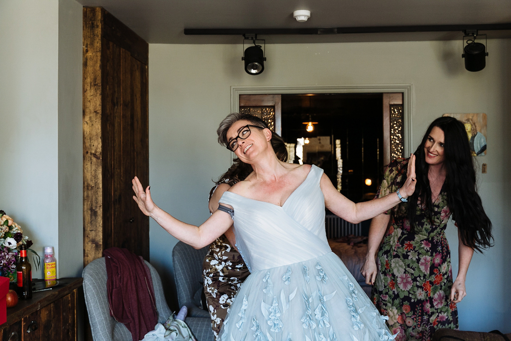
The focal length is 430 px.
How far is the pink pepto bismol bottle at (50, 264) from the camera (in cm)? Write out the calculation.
Endpoints: (49, 246), (50, 281)
Real size ≈ 20.7 cm
Size in the image = √((50 − 49)² + (281 − 246)²) = 35 px
Depth = focal length × real size ÷ size in the image = 430 × 20.7 ÷ 35 = 254.3 cm
